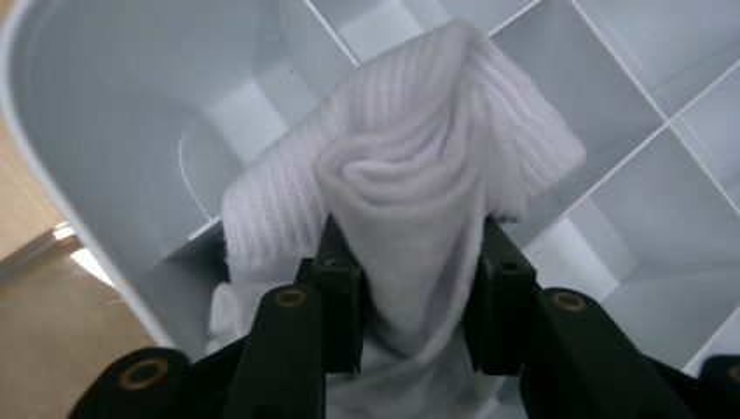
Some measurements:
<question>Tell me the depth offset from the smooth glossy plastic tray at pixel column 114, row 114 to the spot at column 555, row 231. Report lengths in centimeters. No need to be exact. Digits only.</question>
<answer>6</answer>
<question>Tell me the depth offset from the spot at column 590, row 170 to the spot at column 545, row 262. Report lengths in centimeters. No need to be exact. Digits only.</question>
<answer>3</answer>
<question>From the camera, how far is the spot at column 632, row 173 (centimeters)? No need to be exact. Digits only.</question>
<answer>15</answer>
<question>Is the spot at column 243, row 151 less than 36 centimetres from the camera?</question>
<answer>yes</answer>
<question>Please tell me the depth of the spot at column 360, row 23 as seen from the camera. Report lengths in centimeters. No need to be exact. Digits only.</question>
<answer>18</answer>
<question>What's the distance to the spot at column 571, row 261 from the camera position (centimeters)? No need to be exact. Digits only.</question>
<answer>17</answer>
